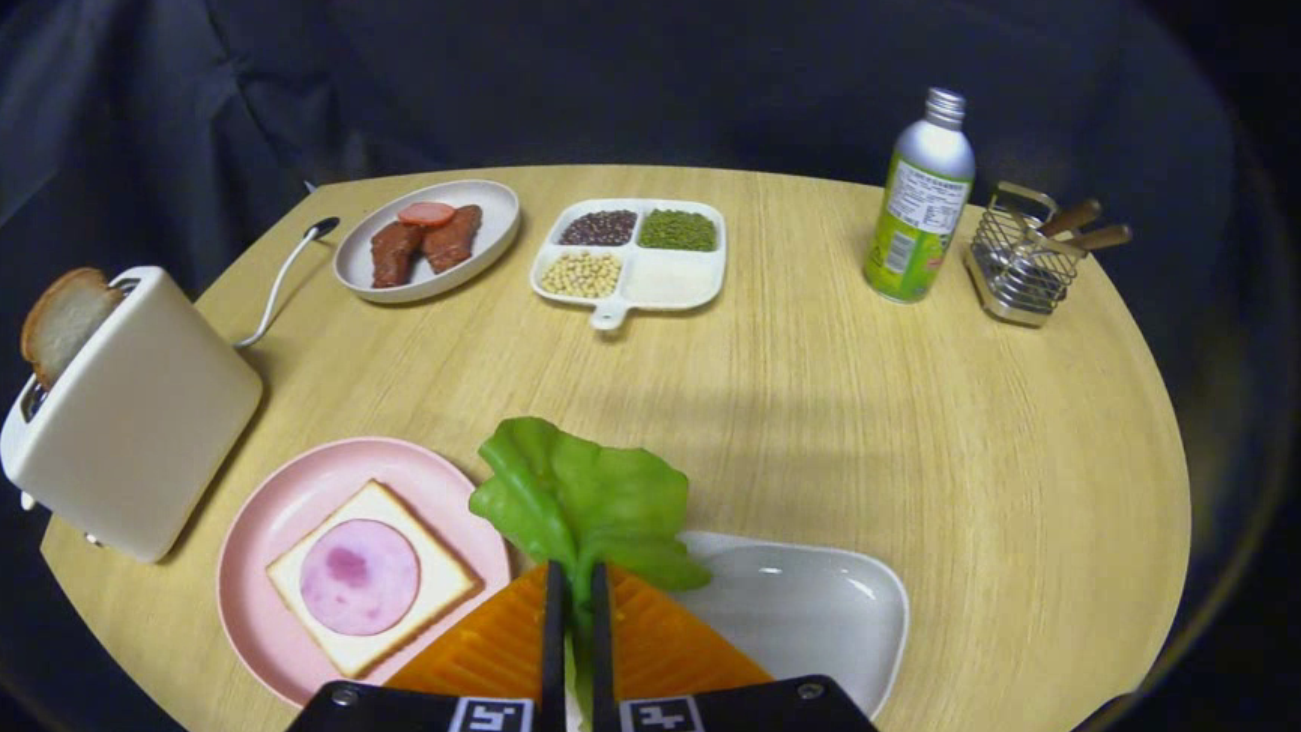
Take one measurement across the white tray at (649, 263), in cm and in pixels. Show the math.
True size: about 16.4 cm
Edges: (532, 264), (724, 264)
Size in the image = 724 - 532 = 192 px
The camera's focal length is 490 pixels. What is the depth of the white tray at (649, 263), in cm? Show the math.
Depth = focal length * true size / size in the image = 490 * 16.4 / 192 = 41.9 cm
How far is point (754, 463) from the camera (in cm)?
27.6
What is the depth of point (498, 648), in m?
0.09
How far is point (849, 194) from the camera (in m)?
0.45
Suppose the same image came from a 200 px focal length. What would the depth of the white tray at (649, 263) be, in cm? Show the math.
Depth = focal length * true size / size in the image = 200 * 16.4 / 192 = 17.1 cm
